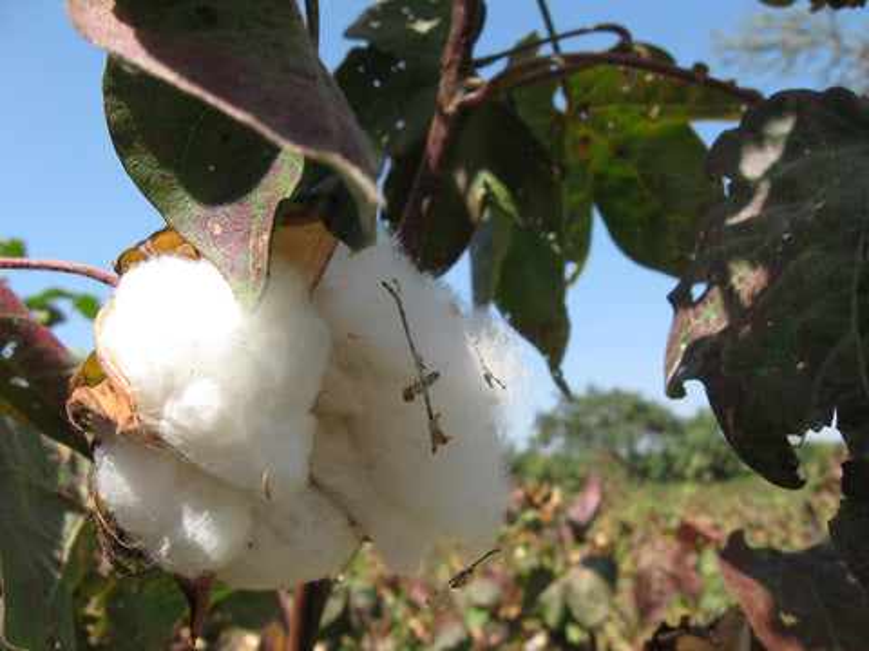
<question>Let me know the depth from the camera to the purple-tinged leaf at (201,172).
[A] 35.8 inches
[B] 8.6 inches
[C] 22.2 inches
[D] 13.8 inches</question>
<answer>B</answer>
